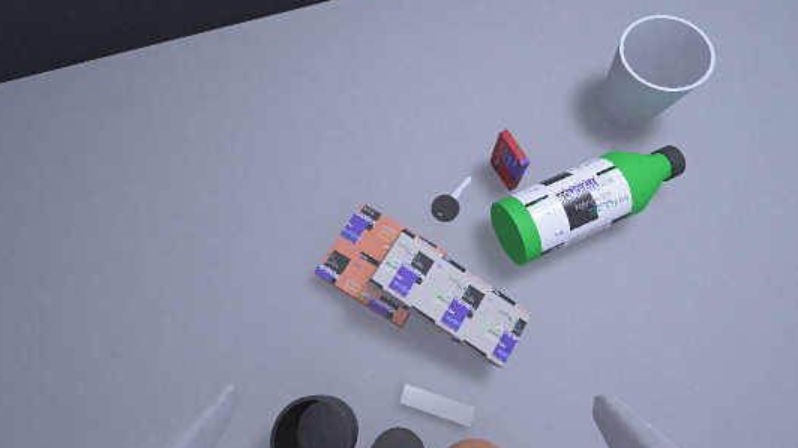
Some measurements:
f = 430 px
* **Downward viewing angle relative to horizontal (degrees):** 70
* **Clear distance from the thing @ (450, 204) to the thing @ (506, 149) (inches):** 1
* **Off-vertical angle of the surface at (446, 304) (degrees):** 76
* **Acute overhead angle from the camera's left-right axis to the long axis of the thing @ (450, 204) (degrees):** 69
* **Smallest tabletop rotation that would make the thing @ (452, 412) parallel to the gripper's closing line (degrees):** 16
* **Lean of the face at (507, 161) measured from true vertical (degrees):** 1
